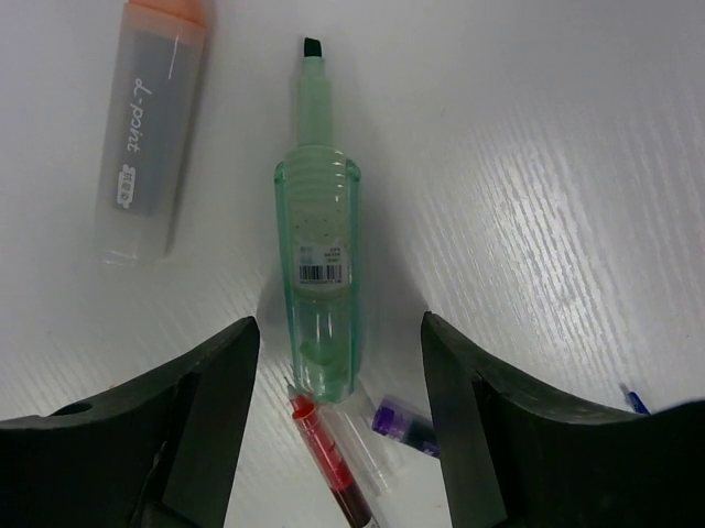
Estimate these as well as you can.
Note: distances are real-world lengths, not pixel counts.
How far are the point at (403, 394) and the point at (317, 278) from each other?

5.6cm.

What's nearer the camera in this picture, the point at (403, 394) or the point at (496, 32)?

The point at (496, 32).

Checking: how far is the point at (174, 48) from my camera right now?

12.9cm.

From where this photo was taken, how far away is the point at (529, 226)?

14.0cm.

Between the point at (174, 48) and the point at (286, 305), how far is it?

8.6cm.

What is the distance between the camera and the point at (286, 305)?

14.4cm.

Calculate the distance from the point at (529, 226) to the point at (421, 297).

4.2cm.

